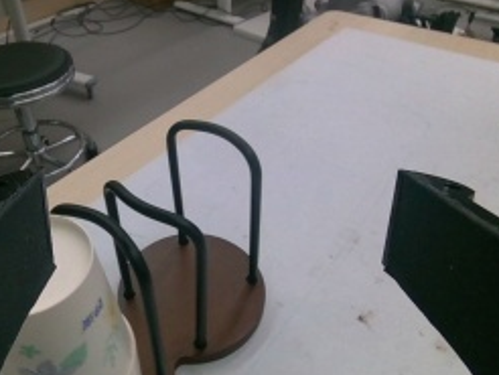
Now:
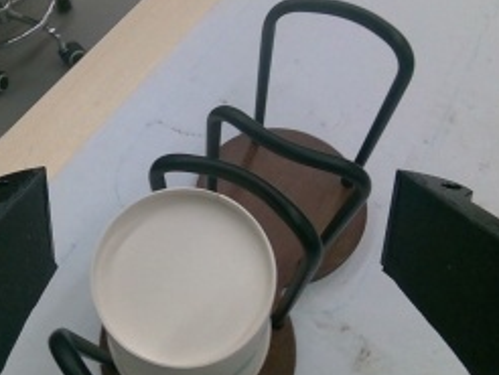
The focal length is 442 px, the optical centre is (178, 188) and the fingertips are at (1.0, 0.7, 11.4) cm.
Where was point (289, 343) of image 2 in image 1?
out of view
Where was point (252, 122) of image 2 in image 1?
[132, 197]
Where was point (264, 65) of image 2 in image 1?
[175, 175]
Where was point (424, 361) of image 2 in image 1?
out of view
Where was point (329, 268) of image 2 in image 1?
[222, 350]
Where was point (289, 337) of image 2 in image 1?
out of view
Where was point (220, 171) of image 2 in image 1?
[99, 222]
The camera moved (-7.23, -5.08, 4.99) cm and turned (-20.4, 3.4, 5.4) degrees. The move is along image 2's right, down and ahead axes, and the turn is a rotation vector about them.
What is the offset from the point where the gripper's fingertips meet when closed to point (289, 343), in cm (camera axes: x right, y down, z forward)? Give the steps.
Same point in image 1: out of view, so can't triangulate
Depth ~ 23.7 cm
Right of the camera = (x - centre x) * depth / focal length = (289 - 178) * 23.7 / 442 = 6.0 cm
Down from the camera = (y - centre y) * depth / focal length = (343 - 188) * 23.7 / 442 = 8.3 cm
Offset = (right, down, depth) - fingertips = (6.0, 8.3, 23.7) - (1.0, 0.7, 11.4) = (5.0, 7.6, 12.3) cm
Between the fingers? no
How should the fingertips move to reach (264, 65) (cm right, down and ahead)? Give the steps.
Same point in image 1: (175, 175)
Lens distortion: small
Corrected for the turn = (175, 175) rotated by (20.4, -3.4, -5.4) degrees = (138, 10)
Shift in x = 138 - 264 = -126 px
Pixels from centre = 138 - 178 = -40 px
Depth = (focal length * move right - pixels from centre * move ahead) / shift = (442 * (-7.23) - (-40) * 4.99) / (-126) = (-3195.66 - (-199.6)) / (-126) = -2996.06 / (-126) = 23.8 cm
Right of the camera = (x - centre x) * depth / focal length = (264 - 178) * 23.8 / 442 = 4.6 cm
Down from the camera = (y - centre y) * depth / focal length = (65 - 188) * 23.8 / 442 = -6.6 cm
Offset = (right, down, depth) - fingertips = (4.6, -6.6, 23.8) - (1.0, 0.7, 11.4) = (3.6, -7.3, 12.4) cm
Between the fingers? no
